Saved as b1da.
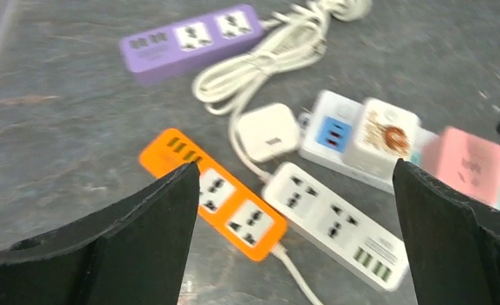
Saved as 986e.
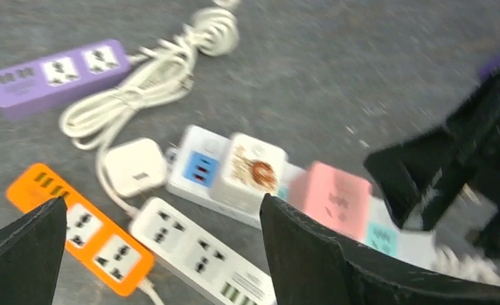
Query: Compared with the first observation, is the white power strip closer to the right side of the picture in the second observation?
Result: No
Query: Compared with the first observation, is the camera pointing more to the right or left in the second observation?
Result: Right
